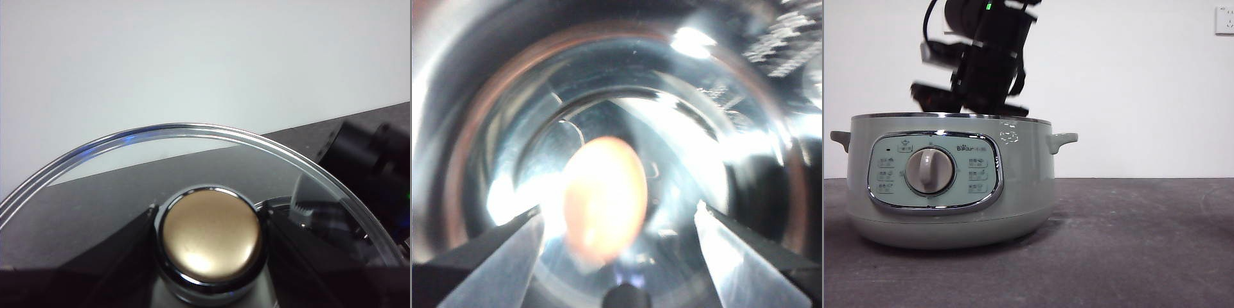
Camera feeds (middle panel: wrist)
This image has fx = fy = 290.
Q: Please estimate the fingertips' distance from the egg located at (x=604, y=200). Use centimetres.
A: 1.6 centimetres
